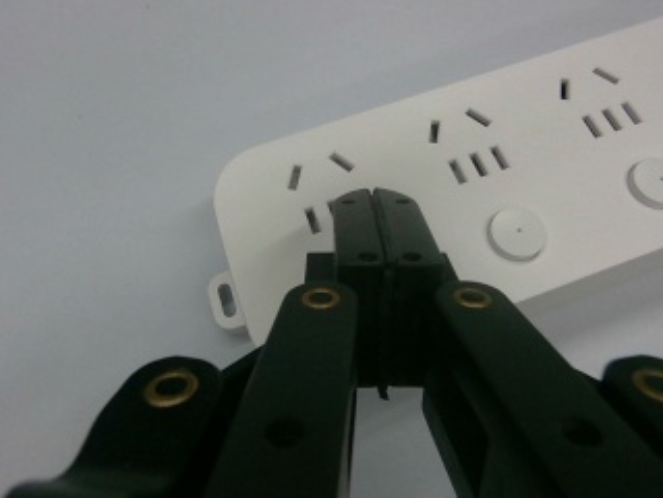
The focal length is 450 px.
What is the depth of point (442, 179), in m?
0.12
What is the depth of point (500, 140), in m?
0.13
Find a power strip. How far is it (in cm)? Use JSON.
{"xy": [583, 160], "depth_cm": 12.6}
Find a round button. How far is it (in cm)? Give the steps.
Location: (514, 233)
Endpoints: (487, 234), (545, 234)
Size in pixels = 545 - 487 = 58 px
True size ~ 1.5 cm
Distance from the camera = focal length * true size / size in pixels = 450 * 1.5 / 58 = 11.6 cm
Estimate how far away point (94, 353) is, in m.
0.14
